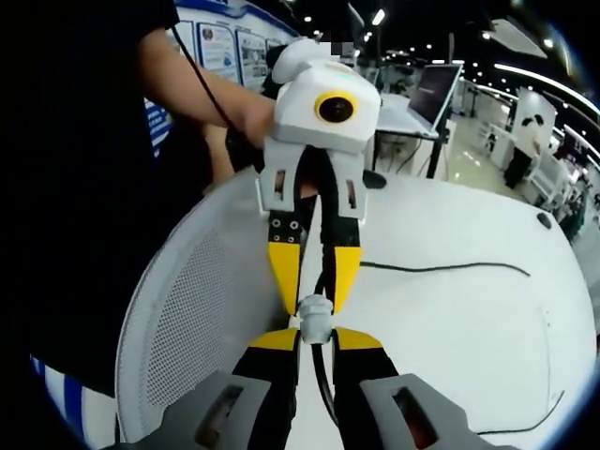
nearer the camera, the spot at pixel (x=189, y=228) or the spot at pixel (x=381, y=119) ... spot at pixel (x=189, y=228)
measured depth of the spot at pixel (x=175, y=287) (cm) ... 18.0
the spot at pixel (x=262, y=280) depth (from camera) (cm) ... 28.7
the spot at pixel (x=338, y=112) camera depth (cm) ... 11.1
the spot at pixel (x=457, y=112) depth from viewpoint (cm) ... 332.2
